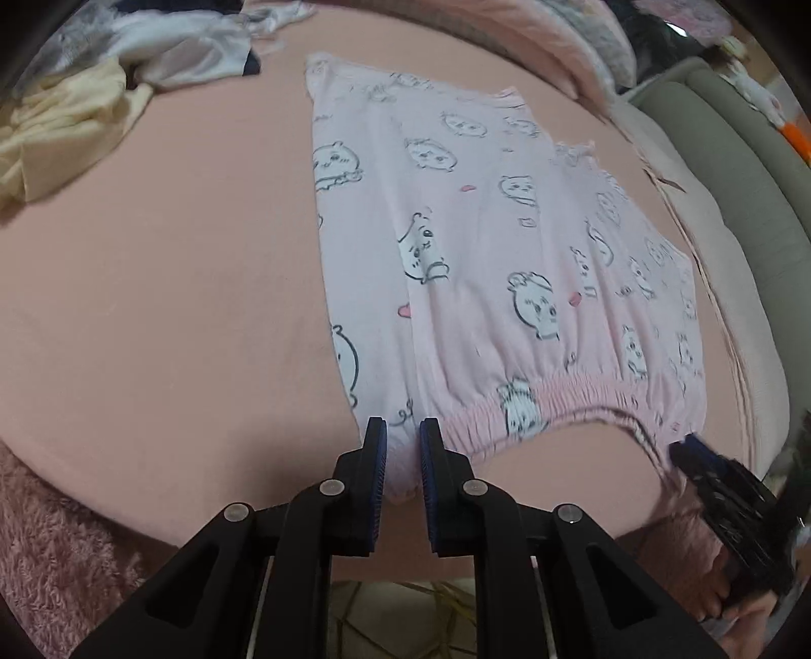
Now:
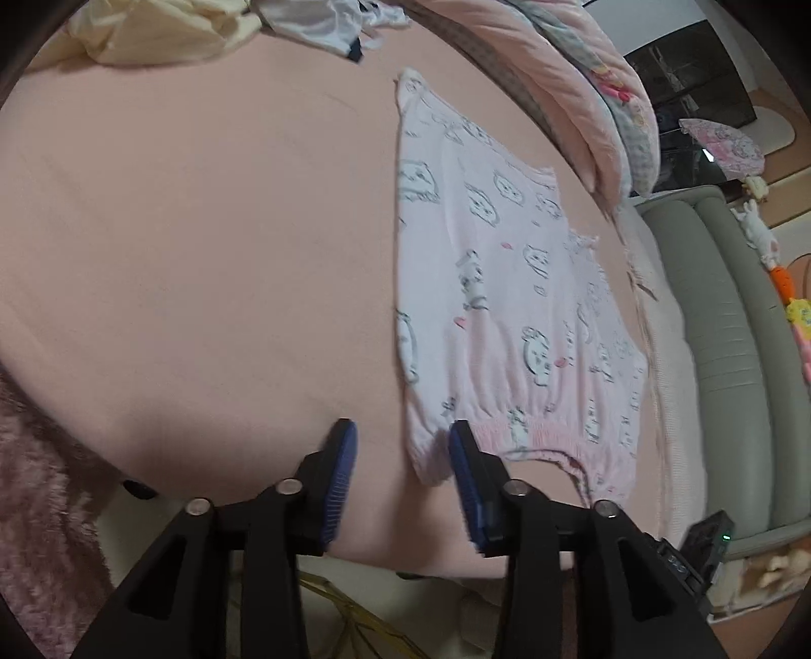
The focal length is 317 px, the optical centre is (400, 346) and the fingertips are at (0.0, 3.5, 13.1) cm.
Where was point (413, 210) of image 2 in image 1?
[330, 199]
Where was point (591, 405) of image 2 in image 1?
[630, 336]
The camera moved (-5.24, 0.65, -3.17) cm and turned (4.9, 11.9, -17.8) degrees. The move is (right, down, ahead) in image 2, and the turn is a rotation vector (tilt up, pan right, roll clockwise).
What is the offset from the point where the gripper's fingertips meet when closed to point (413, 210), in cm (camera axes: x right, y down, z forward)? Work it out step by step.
In image 1: (330, 199)
Lens distortion: small
With the camera's turn undone = (330, 199) rotated by (-4.9, -11.9, 17.8) degrees = (308, 199)
Disparity in x = 308 − 413 = -105 px
Pixels from centre = 308 − 400 = -92 px
Depth = (focal length × move right − pixels from centre × move ahead) / disparity = (317 × (-5.24) − (-92) × (-3.17)) / (-105) = (-1661.08 − 291.64) / (-105) = -1952.72 / (-105) = 18.6 cm
Right of the camera ≈ 0.8 cm
Down from the camera ≈ -8.6 cm
From the fingertips = (right, down, depth) − fingertips = (0.8, -8.6, 18.6) − (0.0, 3.5, 13.1) = (0.8, -12.1, 5.5) cm
Would the fingertips close on that exact spot? no
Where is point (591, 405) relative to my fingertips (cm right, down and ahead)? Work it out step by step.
In image 1: (630, 336)
Lens distortion: too large to triangulate
Depth ≈ 26.0 cm
Right of the camera ≈ 18.2 cm
Down from the camera ≈ 5.7 cm
From the fingertips = (right, down, depth) − fingertips = (18.2, 5.7, 26.0) − (0.0, 3.5, 13.1) = (18.2, 2.2, 12.9) cm
Would the fingertips close on that exact spot? no
